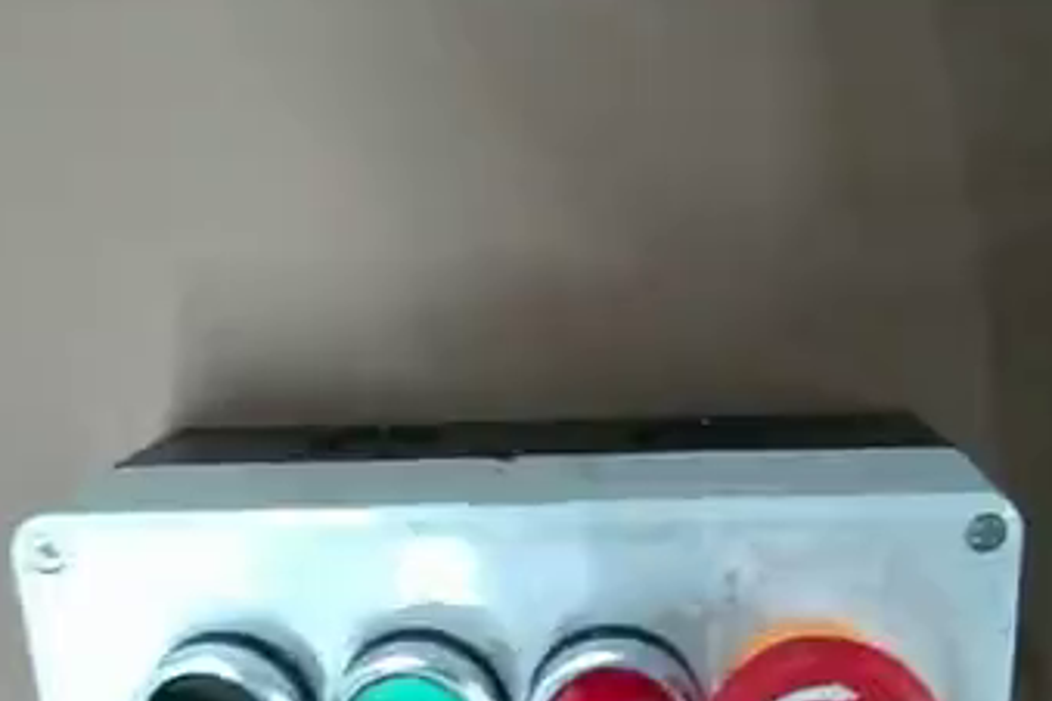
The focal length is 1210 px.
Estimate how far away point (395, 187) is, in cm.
24.7
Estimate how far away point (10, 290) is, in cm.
25.4
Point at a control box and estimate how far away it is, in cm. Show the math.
Location: (498, 662)
Edge pixels: (31, 662), (1015, 640)
Apparent size = √((1015 − 31)² + (662 − 640)²) = 984 px
Actual size ≈ 16.9 cm
Depth = focal length × actual size ÷ apparent size = 1210 × 16.9 ÷ 984 = 20.8 cm
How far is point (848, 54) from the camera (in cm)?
23.9
